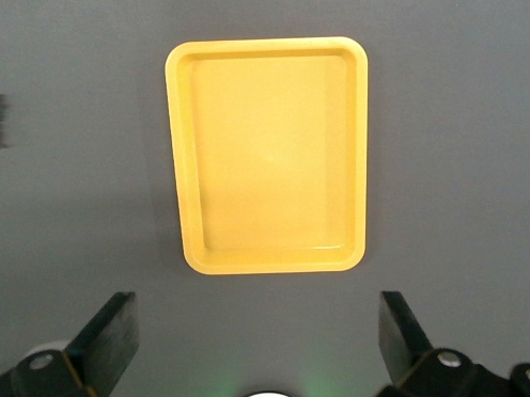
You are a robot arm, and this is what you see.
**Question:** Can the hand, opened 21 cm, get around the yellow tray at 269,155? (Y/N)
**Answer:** N

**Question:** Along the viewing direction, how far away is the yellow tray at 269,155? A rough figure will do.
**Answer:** 59 cm

